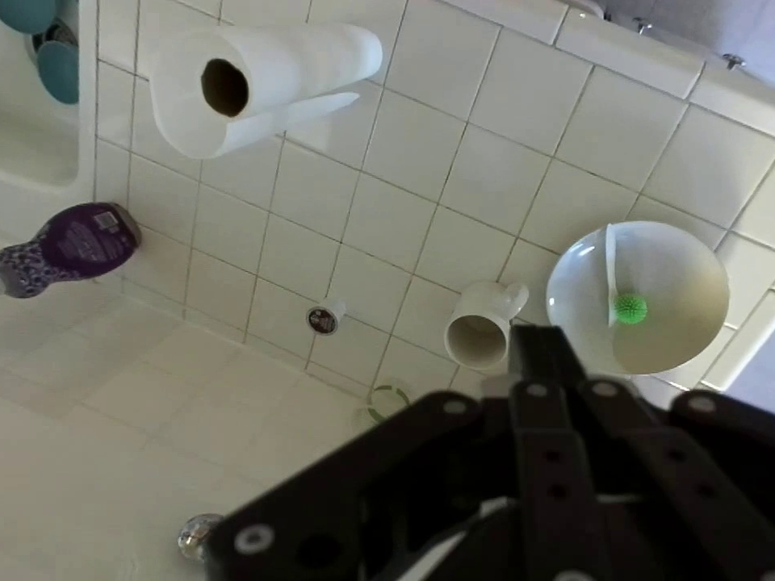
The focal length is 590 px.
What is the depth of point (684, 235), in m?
0.686
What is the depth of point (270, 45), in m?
0.489
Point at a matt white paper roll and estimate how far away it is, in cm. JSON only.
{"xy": [238, 79], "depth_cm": 49.9}
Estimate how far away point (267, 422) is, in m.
0.858
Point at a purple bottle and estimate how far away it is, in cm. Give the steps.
Pixel: (84, 244)
Edges: (49, 220), (69, 280)
Size in pixels = sqrt((69 - 49)**2 + (280 - 220)**2) = 63 px
True size ~ 8.6 cm
Depth = focal length * true size / size in pixels = 590 * 8.6 / 63 = 80.5 cm
